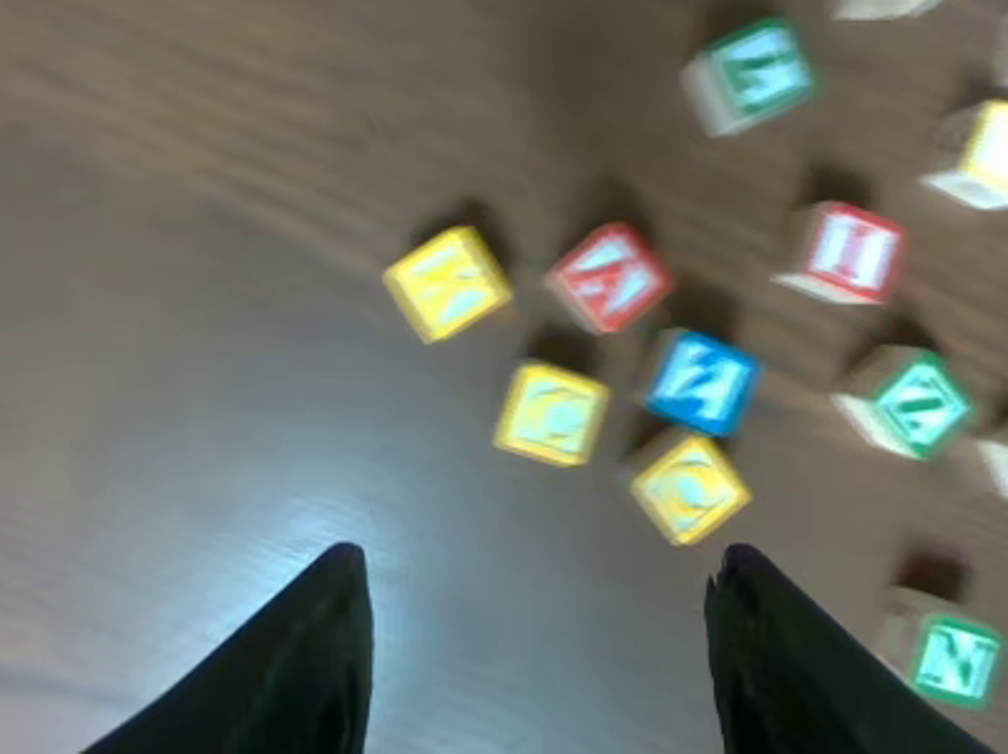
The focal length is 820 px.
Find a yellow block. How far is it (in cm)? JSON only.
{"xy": [446, 285], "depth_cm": 28.6}
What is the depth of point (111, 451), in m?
0.30
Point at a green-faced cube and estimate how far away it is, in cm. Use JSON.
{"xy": [747, 79], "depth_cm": 29.3}
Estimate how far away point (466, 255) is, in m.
0.29
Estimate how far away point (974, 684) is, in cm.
30.1
